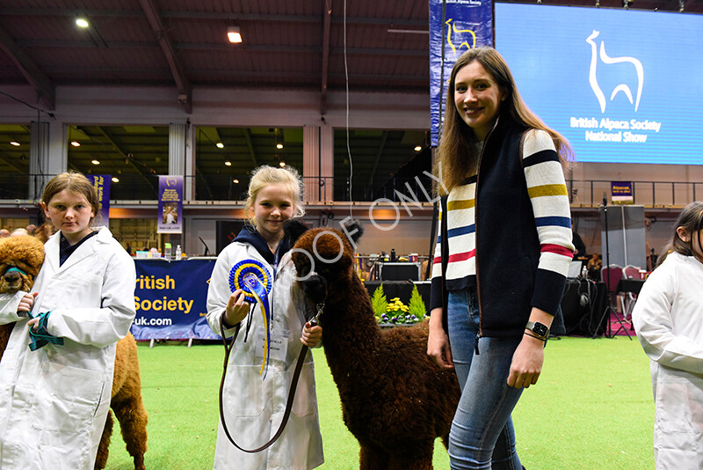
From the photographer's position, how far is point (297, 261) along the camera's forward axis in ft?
5.25

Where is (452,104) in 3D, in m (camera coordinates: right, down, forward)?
(0.33, -0.43, 1.44)

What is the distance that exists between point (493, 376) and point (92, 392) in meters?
1.52

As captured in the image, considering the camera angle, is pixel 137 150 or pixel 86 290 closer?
pixel 86 290

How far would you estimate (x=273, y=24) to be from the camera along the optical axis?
13766 millimetres

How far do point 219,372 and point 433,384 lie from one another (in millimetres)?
3617

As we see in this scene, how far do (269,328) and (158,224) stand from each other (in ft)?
50.9

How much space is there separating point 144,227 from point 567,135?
2157cm

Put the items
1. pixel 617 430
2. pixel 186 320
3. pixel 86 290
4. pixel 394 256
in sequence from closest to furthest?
pixel 86 290 → pixel 617 430 → pixel 186 320 → pixel 394 256

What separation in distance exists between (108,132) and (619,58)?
1999cm

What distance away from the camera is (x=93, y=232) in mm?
1900

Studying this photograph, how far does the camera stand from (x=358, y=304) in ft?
5.69

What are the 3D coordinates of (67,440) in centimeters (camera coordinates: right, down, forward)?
(-107, 77, 165)

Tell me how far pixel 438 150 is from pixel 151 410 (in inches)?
129

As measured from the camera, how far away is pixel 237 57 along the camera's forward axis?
15320mm

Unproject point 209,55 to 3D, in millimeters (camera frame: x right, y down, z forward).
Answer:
(-4938, -6223, 15234)

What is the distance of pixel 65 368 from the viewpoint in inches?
66.2

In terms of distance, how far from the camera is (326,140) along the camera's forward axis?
56.6 feet

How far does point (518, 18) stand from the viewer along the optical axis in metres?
6.52

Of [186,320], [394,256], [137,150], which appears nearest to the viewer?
[186,320]

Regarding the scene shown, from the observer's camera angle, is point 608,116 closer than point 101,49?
Yes

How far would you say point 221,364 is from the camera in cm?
519

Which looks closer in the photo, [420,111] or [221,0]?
[221,0]
